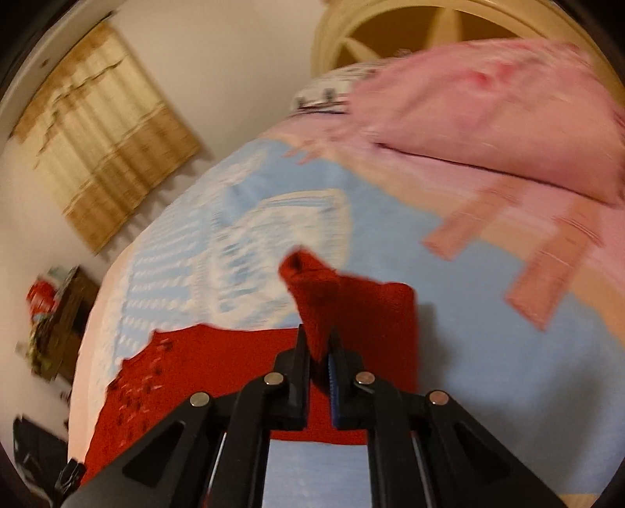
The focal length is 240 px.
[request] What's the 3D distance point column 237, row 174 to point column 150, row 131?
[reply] Roughly 146.0 cm.
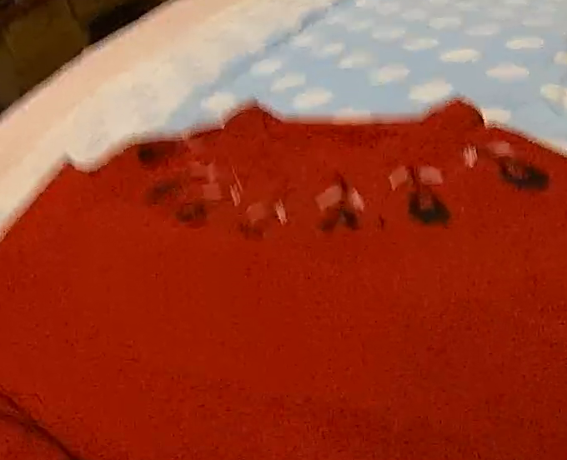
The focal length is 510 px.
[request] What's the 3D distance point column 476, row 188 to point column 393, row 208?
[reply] Roughly 4.0 cm.
